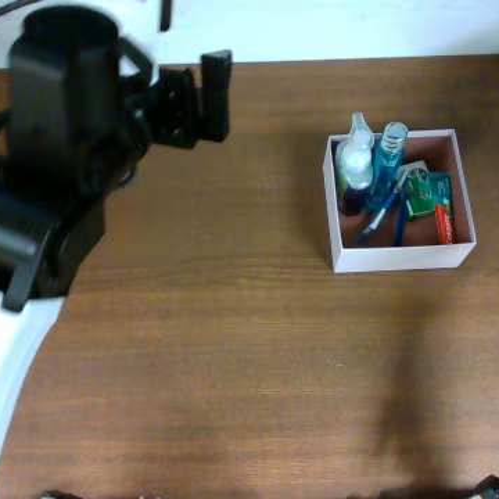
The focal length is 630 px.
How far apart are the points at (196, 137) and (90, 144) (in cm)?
11.2
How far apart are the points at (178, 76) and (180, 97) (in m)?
0.017
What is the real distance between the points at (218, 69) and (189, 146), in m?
0.065
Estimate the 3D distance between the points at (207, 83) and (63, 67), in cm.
16.8
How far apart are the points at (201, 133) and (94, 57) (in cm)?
16.6
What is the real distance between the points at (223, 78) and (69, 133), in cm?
15.6
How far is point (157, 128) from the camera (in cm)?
49.2
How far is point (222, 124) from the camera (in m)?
0.513
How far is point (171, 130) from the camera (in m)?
0.507
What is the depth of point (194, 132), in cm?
50.6
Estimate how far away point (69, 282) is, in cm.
41.0
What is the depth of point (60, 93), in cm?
35.6
